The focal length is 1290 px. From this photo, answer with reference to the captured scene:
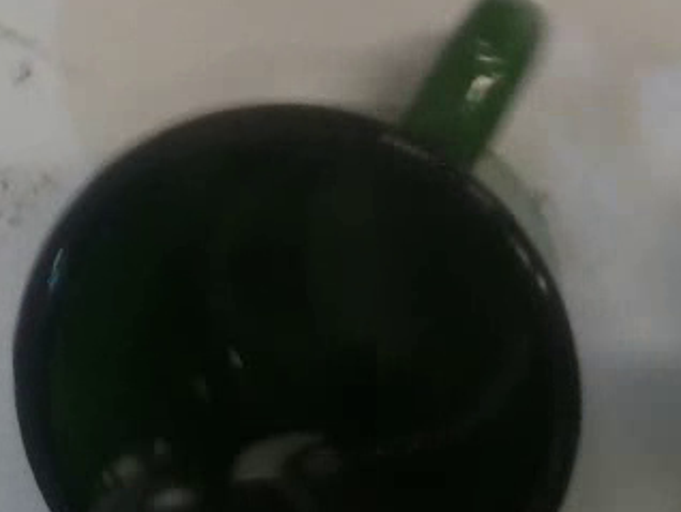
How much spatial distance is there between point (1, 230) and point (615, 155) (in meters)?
0.133

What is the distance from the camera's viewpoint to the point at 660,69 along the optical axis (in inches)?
9.91

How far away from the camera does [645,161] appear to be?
25.6 centimetres

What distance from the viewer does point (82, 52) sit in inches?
10.79

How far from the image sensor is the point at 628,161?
0.257m

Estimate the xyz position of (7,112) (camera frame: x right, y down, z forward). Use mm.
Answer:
(-73, -31, 280)

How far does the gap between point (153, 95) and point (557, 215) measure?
8.8cm

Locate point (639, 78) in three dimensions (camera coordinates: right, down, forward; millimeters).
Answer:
(58, -35, 253)

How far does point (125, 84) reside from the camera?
27.4 centimetres

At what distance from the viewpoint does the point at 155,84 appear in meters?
0.272

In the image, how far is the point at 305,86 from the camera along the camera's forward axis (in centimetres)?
26.6

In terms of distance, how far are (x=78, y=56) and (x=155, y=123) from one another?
0.072 ft

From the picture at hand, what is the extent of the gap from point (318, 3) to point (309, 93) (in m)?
0.019

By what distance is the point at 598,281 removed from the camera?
263mm

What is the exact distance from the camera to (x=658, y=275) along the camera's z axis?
260 millimetres

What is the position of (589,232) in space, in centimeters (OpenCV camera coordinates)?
(5.0, -0.5, 26.1)
